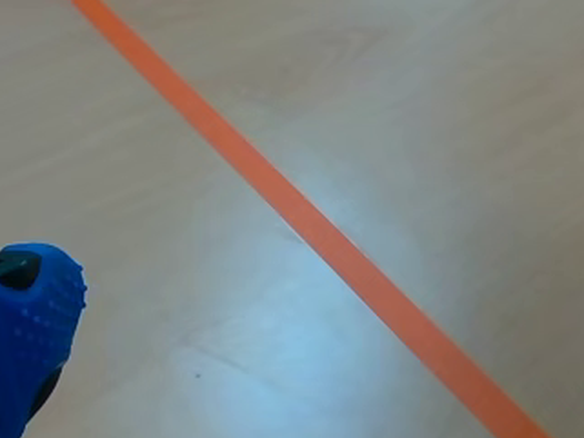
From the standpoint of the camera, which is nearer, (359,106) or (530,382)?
(530,382)

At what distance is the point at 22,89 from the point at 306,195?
0.20 metres

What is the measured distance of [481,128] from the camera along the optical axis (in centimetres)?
44.5

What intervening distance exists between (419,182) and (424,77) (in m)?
0.10

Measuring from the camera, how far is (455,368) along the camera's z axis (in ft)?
1.11

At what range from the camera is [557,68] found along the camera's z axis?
48.4cm

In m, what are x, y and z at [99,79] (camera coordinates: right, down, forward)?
(-0.125, -0.091, 0.470)

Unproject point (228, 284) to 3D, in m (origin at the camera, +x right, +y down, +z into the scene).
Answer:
(-0.032, 0.034, 0.368)

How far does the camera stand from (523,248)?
1.260 feet

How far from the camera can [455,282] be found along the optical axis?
37.0 centimetres

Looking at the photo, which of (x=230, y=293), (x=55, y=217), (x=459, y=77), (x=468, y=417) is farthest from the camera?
(x=459, y=77)

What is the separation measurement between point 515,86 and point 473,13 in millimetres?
81

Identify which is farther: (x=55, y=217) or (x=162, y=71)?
(x=162, y=71)

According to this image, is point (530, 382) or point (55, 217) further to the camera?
point (55, 217)

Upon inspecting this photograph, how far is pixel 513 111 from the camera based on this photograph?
45.5cm

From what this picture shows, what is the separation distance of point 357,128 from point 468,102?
77mm

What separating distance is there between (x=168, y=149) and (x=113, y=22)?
0.14m

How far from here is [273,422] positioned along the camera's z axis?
0.32m

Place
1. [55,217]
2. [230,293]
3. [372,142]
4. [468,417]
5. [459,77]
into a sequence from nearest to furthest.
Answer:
[468,417] < [230,293] < [55,217] < [372,142] < [459,77]

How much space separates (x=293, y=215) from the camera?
0.40m

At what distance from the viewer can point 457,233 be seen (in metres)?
0.39

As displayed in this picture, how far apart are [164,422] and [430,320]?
137 mm

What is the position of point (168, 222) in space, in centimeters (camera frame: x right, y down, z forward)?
(-6.7, 0.2, 39.4)
